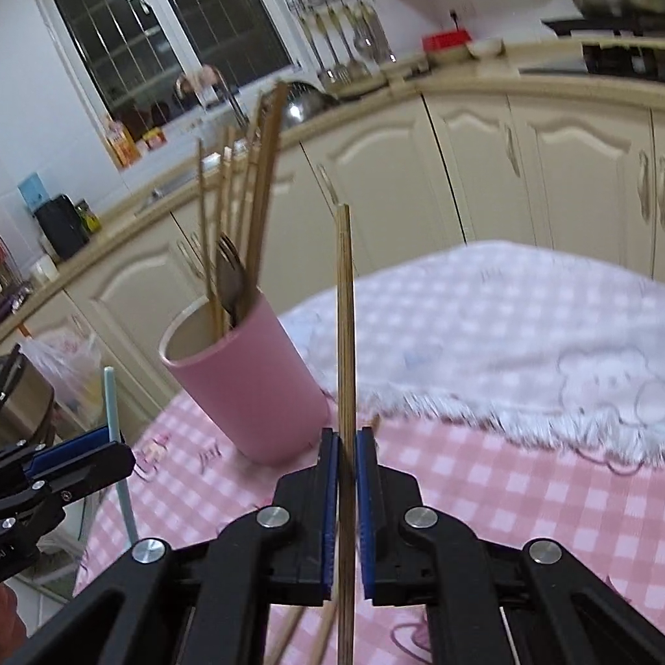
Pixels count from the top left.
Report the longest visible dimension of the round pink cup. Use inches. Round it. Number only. 5
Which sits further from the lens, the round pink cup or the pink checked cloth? round pink cup
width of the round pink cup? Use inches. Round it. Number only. 3
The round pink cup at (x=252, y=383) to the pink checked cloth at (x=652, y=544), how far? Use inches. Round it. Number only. 10
